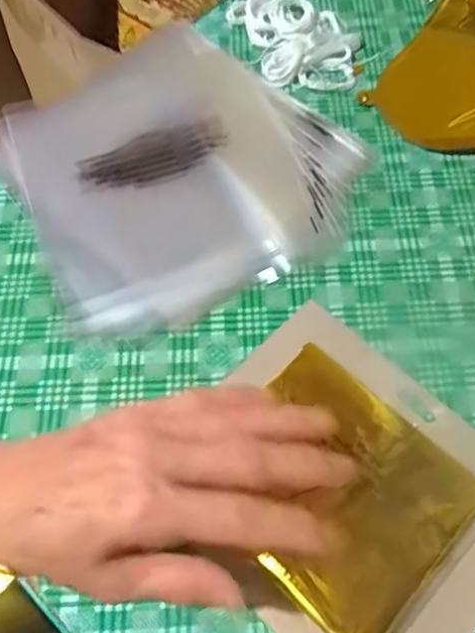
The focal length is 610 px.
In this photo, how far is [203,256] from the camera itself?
42.4cm

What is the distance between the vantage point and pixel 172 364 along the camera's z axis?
39.6 cm

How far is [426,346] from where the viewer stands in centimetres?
40.1

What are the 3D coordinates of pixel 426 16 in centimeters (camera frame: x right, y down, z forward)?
(16.7, -26.6, 53.7)

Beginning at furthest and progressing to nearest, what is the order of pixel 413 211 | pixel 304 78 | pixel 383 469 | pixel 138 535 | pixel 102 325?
1. pixel 304 78
2. pixel 413 211
3. pixel 102 325
4. pixel 383 469
5. pixel 138 535

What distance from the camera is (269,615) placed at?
32.8 cm

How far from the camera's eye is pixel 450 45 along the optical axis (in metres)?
0.514

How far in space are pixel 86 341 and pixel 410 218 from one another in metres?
0.248

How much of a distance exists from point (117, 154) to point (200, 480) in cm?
28.3

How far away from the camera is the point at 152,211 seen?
0.442 meters

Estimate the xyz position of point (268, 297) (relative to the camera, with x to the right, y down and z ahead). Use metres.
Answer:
(0.021, -0.013, 0.417)

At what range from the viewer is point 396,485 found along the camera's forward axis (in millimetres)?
349

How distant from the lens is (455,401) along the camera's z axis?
38.2 cm

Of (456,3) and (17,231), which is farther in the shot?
(456,3)

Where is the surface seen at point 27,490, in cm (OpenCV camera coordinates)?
(-9.4, 7.8, 27.6)

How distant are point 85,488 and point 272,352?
162mm

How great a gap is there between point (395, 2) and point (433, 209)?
9.00 inches

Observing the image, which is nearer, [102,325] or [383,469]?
[383,469]

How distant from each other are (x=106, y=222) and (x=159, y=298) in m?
0.076

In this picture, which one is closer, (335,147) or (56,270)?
(56,270)

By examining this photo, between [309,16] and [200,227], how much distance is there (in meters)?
0.238

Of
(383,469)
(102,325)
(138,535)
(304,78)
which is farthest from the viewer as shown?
(304,78)

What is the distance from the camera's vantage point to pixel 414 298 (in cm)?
41.7
